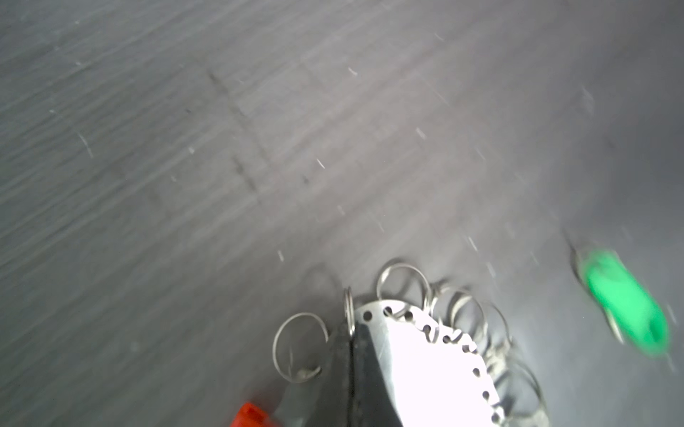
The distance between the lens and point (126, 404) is 9.5 centimetres.
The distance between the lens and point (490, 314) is 11.3 centimetres.
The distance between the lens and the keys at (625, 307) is 11.5 centimetres.
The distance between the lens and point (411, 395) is 10.3 centimetres.
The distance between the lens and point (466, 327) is 11.1 centimetres.
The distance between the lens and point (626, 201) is 12.9 centimetres.
